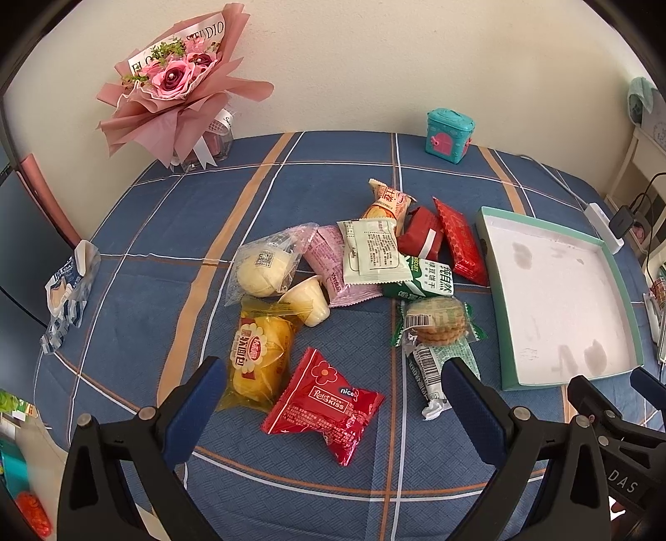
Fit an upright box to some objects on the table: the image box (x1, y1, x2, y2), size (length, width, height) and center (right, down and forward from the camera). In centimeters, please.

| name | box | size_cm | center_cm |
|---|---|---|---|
| red snack package | [261, 347, 384, 466] | [7.3, 6.8, 4.7] | [-0.4, 10.6, 17.5] |
| white bun package | [225, 223, 318, 306] | [11.1, 5.2, 6.3] | [-5.8, 0.5, 24.3] |
| small jelly cup | [280, 275, 330, 327] | [3.9, 3.4, 3.5] | [-2.0, 3.3, 23.7] |
| green snack package | [382, 256, 454, 301] | [7.0, 4.1, 2.6] | [8.6, 1.1, 25.0] |
| red snack package | [433, 197, 488, 286] | [10.0, 5.1, 2.9] | [15.1, -3.3, 27.5] |

